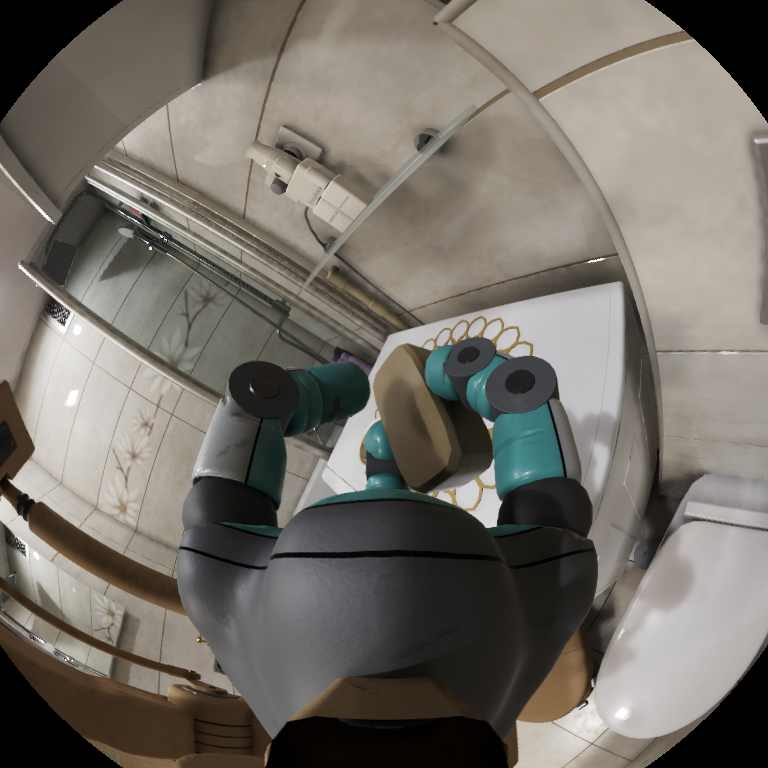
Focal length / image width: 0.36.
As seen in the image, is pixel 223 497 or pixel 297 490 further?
pixel 297 490

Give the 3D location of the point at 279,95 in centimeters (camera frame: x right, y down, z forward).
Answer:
(-14.7, -40.6, 22.2)

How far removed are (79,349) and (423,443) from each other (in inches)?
62.37

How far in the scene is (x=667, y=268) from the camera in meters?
0.11

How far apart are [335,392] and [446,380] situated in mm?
41

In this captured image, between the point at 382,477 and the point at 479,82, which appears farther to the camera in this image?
the point at 479,82

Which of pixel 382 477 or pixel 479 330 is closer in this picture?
pixel 382 477

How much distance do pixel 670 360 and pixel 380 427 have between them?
29.8cm

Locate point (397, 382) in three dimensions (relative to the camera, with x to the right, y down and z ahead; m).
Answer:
(0.006, -0.001, 0.130)

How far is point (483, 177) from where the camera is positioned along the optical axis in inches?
10.71

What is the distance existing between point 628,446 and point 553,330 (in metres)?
0.18

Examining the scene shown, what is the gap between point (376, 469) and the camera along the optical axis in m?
0.13

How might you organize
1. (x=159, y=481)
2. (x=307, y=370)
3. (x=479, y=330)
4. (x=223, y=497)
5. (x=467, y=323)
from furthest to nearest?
1. (x=159, y=481)
2. (x=467, y=323)
3. (x=479, y=330)
4. (x=307, y=370)
5. (x=223, y=497)

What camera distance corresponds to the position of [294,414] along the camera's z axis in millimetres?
83

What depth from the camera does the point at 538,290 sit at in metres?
0.41

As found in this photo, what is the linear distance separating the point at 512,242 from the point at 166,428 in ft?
4.61

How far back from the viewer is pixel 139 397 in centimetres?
92.3

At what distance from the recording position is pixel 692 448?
0.26m

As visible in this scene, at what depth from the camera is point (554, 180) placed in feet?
0.73

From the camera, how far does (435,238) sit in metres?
0.42

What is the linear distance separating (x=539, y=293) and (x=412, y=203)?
26.2 cm

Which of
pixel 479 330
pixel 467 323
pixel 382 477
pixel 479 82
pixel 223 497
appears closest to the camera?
pixel 223 497

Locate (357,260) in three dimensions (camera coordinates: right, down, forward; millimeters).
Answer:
(-60, -279, 588)
